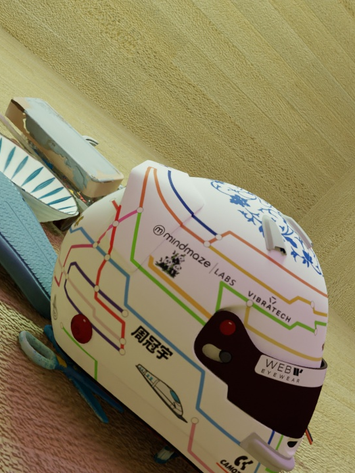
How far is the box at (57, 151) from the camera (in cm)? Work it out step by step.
Endpoints: (15, 97), (109, 193)
True span ≈ 21.1 cm
Span in pixels = √((109 - 15)² + (193 - 97)²) = 134 px
Focal length ≈ 600 px
Distance = focal length × true span / span in pixels = 600 × 21.1 / 134 = 94.5 cm
